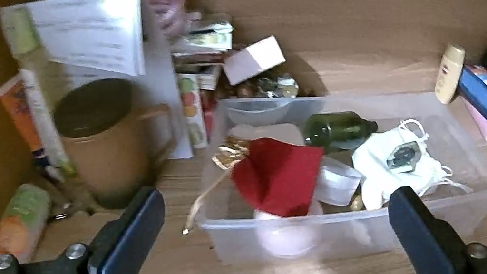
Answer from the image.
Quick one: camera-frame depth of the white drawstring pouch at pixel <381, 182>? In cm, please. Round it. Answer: ~26 cm
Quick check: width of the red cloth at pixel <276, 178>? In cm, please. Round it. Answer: ~6 cm
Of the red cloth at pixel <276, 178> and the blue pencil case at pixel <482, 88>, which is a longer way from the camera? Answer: The blue pencil case
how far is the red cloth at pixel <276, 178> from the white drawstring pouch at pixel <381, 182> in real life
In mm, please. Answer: ~105 mm
